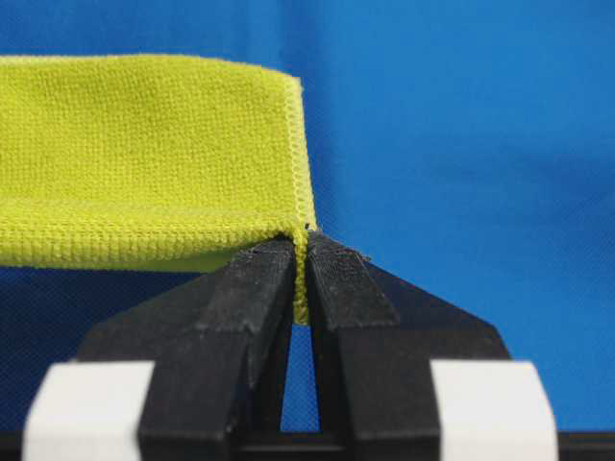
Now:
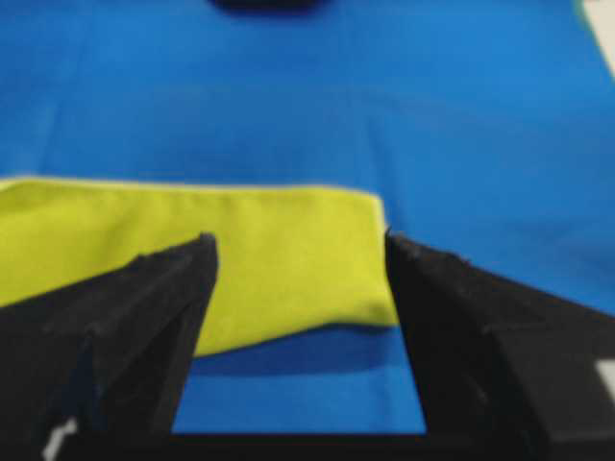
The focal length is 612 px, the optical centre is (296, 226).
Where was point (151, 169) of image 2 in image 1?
out of view
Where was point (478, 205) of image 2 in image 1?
[466, 115]
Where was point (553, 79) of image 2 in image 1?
out of view
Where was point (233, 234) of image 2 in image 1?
out of view
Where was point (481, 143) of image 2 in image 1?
out of view
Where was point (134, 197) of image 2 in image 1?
out of view
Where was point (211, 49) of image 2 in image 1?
out of view
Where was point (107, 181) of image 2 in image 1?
out of view
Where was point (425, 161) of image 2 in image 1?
[377, 14]
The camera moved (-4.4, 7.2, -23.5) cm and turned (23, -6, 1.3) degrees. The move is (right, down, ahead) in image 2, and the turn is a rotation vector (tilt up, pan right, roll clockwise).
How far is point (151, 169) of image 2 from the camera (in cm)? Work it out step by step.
Match in image 1: out of view, so can't triangulate
Depth ≈ 51.1 cm
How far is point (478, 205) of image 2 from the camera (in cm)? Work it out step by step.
Match in image 1: (466, 115)
Lens distortion: small
Corrected for the turn = (466, 115) rotated by (-23, 6, -1.3) degrees = (540, 360)
Parallax in y = 360 − 205 = 155 px
Pixels from centre = 360 − 226 = 134 px
Depth = (focal length × move down − pixels from centre × move ahead) ÷ parallax = (612 × 7.2 − 134 × (-23.5)) ÷ 155 = (4406.4 − (-3149)) ÷ 155 = 7555.4 ÷ 155 = 48.7 cm
